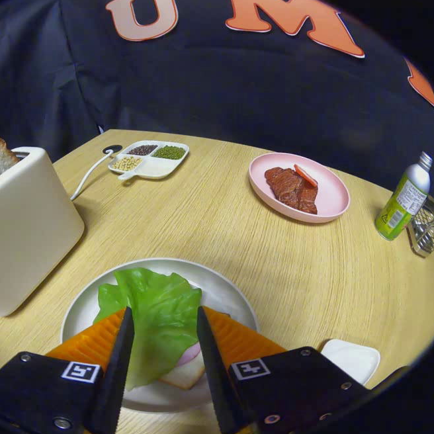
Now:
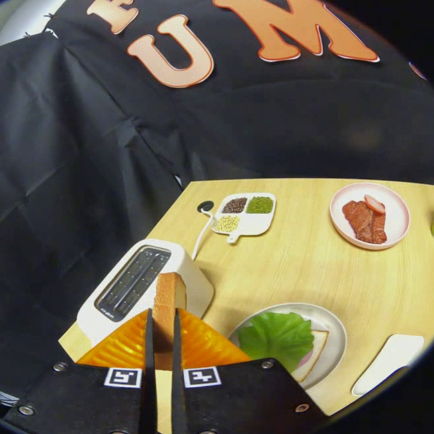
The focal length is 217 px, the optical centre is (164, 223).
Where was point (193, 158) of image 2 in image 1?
[123, 112]
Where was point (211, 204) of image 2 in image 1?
[119, 147]
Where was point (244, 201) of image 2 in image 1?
[154, 147]
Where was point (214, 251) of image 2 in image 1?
[101, 190]
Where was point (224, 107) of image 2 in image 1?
[169, 62]
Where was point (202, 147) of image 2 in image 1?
[136, 104]
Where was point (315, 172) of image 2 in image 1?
[245, 142]
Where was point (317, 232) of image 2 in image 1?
[229, 188]
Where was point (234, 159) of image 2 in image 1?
[162, 117]
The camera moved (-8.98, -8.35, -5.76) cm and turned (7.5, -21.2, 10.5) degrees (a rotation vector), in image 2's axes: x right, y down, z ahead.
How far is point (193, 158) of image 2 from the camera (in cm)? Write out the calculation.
Match in image 1: (123, 112)
Lens distortion: too large to triangulate
Depth by eye ≈ 99.4 cm
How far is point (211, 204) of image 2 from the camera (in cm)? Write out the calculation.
Match in image 1: (119, 147)
Lens distortion: too large to triangulate
Depth by eye ≈ 66.0 cm
